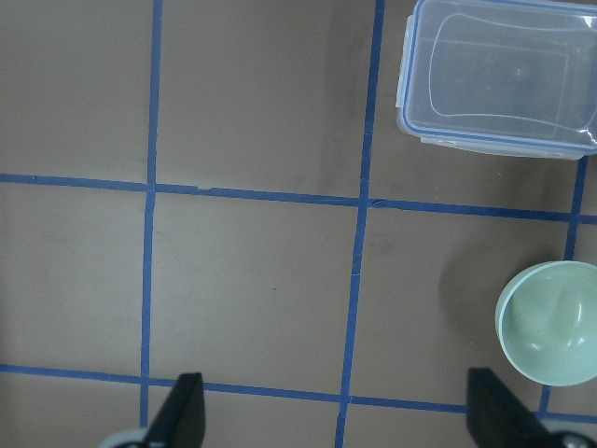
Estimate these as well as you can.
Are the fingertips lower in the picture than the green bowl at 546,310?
Yes.
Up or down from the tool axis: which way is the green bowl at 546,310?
It's down in the gripper's frame.
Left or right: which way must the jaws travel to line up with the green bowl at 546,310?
right
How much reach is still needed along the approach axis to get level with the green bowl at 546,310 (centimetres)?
32.8 cm along the approach axis.
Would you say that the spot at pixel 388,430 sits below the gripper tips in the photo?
Yes.
